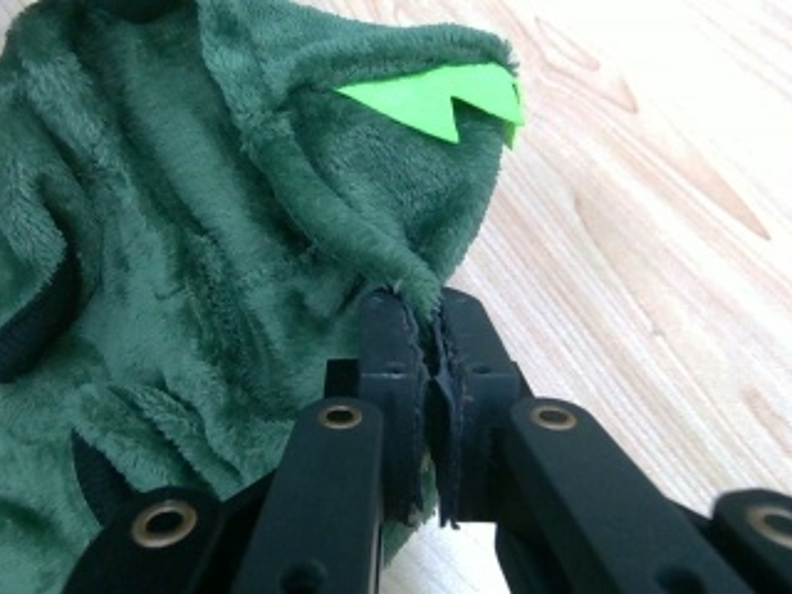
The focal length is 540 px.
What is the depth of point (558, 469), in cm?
6.1
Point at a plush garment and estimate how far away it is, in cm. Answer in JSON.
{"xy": [107, 322], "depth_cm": 14.4}
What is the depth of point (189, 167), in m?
0.126
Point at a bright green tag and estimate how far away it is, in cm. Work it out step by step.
Location: (412, 97)
Edge pixels: (340, 92), (520, 107)
Apparent span = √((520 − 340)² + (107 − 92)²) = 181 px
Real span ≈ 3.3 cm
Distance from the camera = focal length × real span / apparent span = 540 × 3.3 / 181 = 9.8 cm
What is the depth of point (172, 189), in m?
0.129
